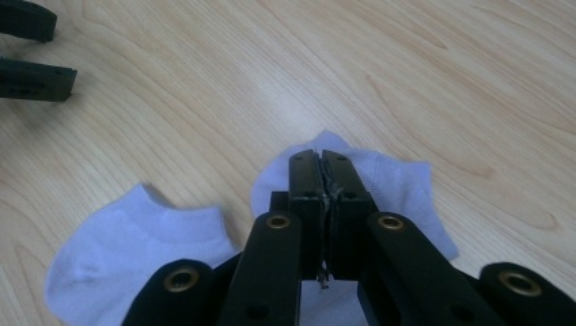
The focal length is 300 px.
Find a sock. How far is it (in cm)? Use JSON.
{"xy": [139, 234], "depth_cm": 16.1}
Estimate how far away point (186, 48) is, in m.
0.212
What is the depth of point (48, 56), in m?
0.212
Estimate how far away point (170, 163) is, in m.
0.182
